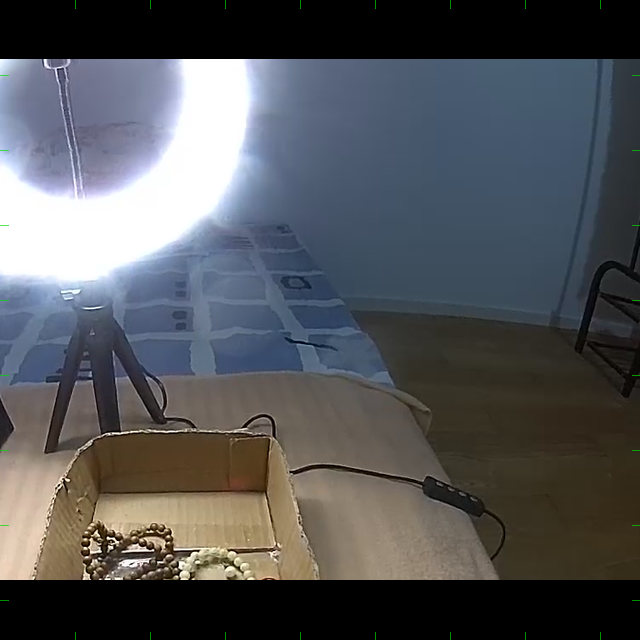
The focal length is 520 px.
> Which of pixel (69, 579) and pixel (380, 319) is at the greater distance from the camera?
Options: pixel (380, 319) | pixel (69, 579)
pixel (380, 319)
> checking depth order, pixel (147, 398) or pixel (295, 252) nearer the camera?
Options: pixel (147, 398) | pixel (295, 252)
pixel (147, 398)
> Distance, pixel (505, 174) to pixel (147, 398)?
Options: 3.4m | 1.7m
1.7m
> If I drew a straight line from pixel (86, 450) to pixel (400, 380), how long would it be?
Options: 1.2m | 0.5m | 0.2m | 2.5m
1.2m
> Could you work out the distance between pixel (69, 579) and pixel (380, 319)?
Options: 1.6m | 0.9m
1.6m
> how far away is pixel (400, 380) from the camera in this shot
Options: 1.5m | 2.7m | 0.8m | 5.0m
1.5m
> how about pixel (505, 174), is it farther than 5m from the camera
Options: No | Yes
No
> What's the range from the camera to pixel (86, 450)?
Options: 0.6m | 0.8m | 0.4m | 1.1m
0.4m
